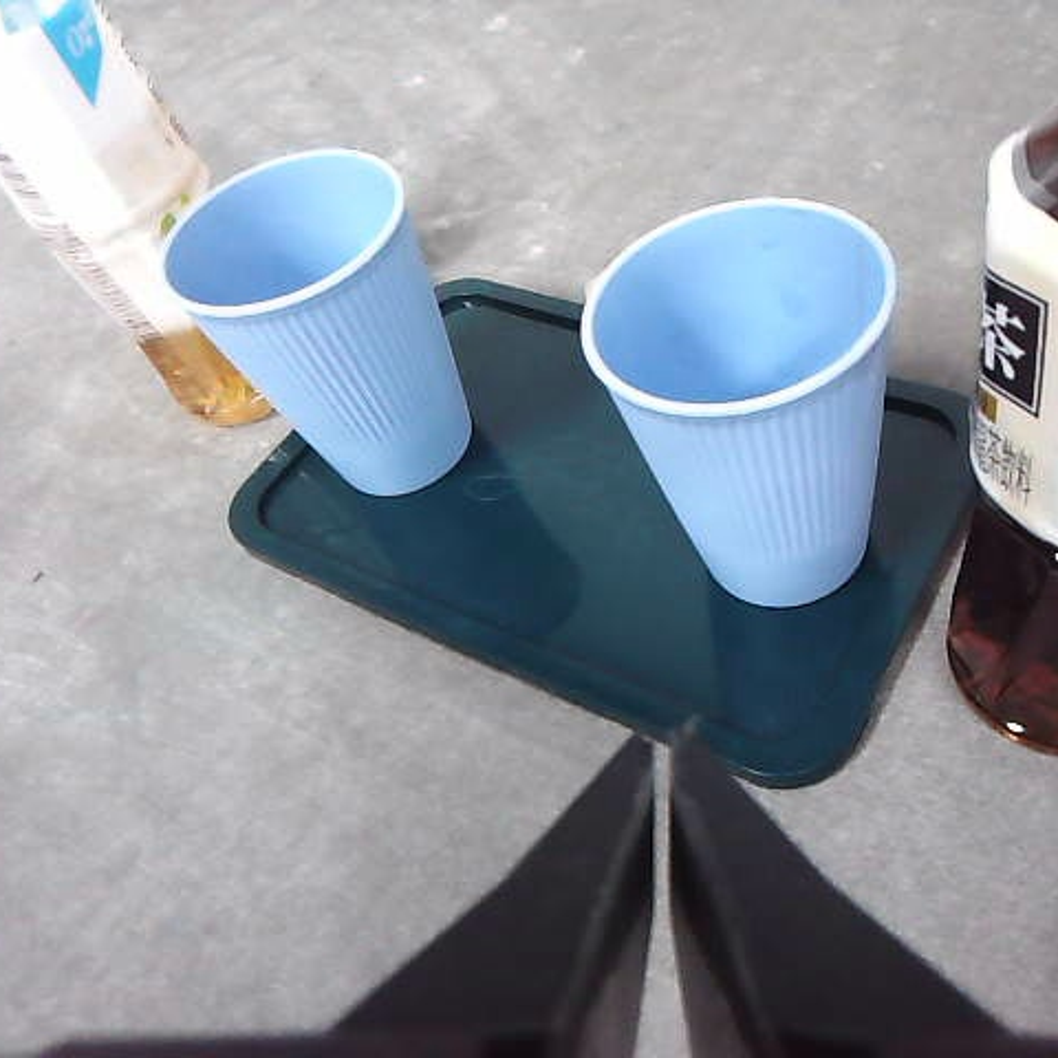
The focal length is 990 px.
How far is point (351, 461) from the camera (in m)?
0.371
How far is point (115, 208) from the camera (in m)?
0.371
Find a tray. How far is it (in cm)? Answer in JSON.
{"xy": [543, 560], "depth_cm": 35.9}
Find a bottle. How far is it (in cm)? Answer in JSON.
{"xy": [38, 87], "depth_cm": 33.2}
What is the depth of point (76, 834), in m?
0.335
